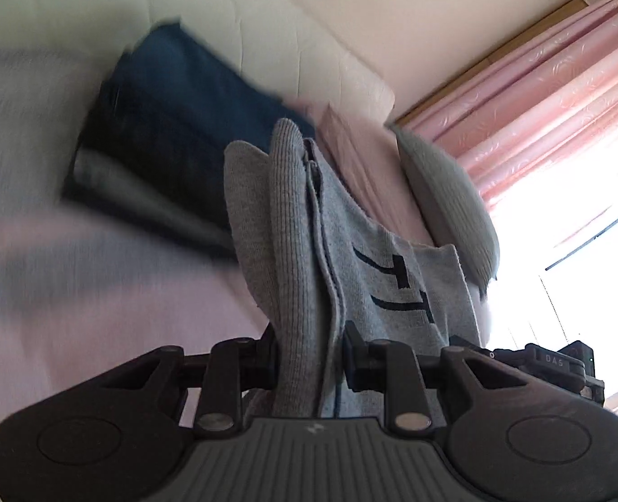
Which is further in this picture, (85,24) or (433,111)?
(433,111)

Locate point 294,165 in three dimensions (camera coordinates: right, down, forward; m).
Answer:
(-0.006, -0.033, 0.127)

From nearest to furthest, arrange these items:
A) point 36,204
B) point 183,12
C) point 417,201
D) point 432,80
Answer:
1. point 36,204
2. point 183,12
3. point 417,201
4. point 432,80

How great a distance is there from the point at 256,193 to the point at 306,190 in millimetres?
20

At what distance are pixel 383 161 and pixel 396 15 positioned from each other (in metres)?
0.671

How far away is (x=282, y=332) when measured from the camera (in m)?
0.109

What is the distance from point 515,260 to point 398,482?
6.071ft

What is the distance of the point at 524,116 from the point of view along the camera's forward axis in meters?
1.396

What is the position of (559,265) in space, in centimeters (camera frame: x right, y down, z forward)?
(191.3, 11.7, 206.1)

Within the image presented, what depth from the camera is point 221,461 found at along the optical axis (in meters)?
0.050

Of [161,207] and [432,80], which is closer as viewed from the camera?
[161,207]

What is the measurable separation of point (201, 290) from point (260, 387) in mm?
326

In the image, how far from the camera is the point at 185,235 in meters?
0.387

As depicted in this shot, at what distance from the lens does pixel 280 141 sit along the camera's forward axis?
5.05 inches

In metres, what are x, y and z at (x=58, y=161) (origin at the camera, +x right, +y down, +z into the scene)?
(-0.290, -0.103, 0.301)

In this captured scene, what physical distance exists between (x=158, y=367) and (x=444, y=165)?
2.422 ft

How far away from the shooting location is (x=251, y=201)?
12.5 centimetres

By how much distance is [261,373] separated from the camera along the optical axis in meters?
0.094

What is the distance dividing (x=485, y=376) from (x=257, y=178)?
0.342 feet

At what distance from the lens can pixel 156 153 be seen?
29.4cm

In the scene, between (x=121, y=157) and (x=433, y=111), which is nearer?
(x=121, y=157)

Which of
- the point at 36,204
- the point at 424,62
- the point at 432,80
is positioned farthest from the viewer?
the point at 432,80

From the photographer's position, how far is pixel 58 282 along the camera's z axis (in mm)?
252
